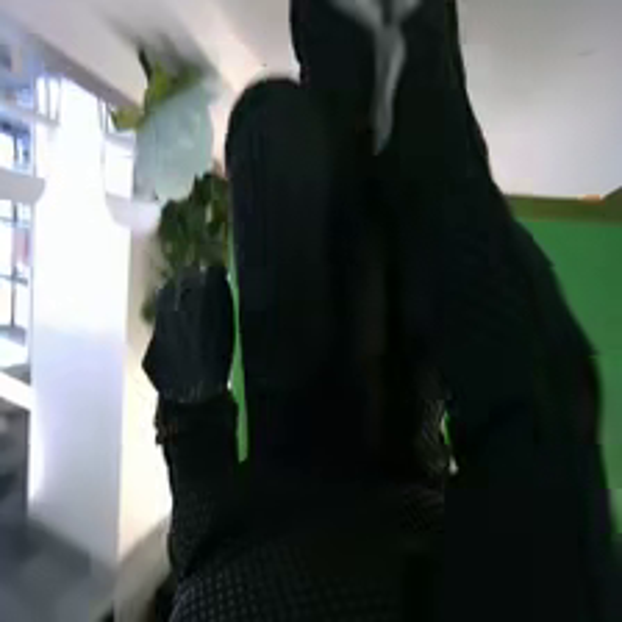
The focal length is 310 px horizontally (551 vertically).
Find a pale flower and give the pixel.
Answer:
[176,140]

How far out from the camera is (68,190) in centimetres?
259.0

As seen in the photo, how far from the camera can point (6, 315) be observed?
11.490ft

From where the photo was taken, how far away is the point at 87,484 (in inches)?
106.95

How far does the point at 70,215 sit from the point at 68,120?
0.431m

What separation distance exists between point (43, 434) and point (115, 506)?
78.9 centimetres

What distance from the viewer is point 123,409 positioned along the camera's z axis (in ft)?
8.715

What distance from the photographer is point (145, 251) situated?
2.640 m

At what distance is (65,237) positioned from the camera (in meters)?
2.620

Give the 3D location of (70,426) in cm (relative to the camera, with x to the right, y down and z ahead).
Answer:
(-212.7, 57.9, 271.7)

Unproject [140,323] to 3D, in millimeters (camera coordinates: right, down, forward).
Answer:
(-1499, 72, 2692)

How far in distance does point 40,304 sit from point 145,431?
3.521 feet

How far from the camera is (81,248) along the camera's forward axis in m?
2.596

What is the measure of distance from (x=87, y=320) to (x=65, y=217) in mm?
517

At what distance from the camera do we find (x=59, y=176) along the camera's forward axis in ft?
8.512
